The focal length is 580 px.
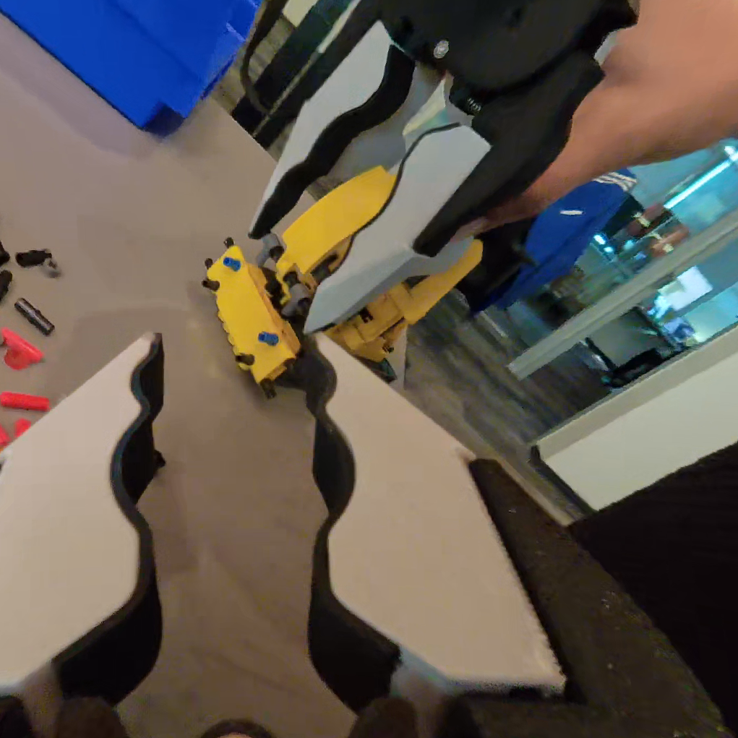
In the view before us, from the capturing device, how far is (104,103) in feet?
1.158

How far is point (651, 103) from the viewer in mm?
239

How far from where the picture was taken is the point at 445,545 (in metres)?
0.082

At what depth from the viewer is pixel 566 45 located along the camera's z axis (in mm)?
192

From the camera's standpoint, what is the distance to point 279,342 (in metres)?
0.267

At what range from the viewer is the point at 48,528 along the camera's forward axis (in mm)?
71

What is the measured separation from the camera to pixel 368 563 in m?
0.077

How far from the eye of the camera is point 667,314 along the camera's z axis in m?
5.020

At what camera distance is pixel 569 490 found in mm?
3411
